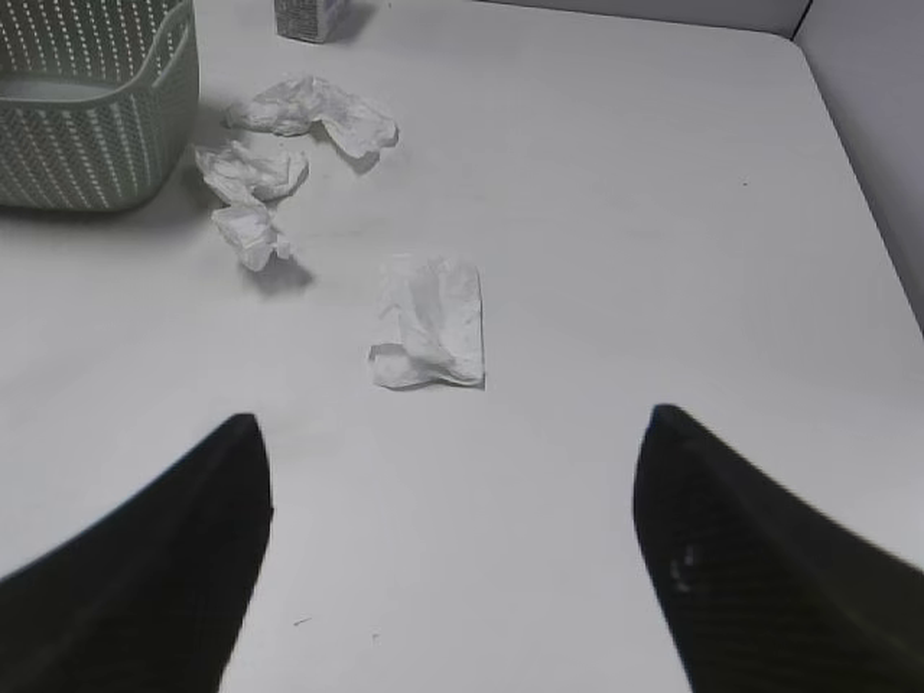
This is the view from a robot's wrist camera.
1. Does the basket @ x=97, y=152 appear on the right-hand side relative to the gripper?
no
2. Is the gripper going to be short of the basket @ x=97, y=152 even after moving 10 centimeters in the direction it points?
yes
